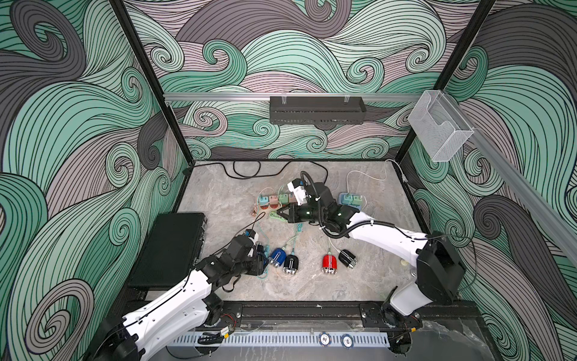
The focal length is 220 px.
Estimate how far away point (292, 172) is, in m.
1.19
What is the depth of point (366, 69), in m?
0.90
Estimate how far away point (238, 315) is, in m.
0.74
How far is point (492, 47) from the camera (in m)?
0.72
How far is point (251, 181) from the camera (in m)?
1.14
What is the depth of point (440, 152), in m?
0.82
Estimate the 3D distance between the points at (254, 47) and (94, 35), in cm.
49.5
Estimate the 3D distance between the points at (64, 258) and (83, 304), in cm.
15.9
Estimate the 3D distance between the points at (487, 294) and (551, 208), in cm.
36.3
